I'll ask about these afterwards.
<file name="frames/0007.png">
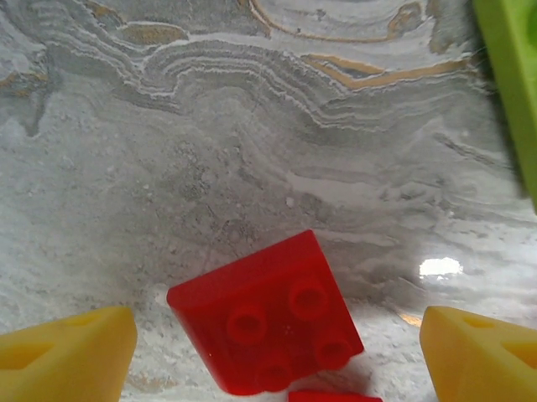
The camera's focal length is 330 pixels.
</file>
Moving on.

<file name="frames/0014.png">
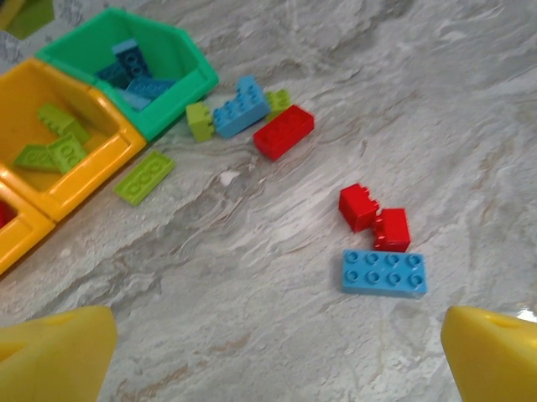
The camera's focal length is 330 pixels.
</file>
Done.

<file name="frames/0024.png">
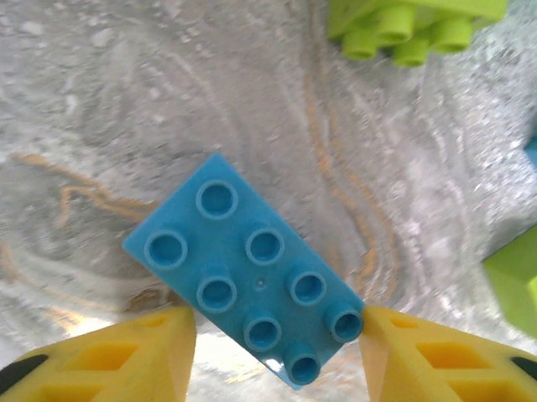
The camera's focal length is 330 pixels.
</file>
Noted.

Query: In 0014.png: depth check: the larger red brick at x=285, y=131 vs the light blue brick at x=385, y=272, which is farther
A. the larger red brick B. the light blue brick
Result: A.
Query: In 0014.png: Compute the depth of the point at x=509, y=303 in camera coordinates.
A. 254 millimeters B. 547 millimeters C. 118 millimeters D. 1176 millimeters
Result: A.
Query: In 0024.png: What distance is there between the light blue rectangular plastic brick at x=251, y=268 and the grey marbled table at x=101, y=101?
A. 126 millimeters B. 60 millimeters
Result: B.
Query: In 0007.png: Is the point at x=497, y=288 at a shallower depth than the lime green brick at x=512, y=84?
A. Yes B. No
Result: B.
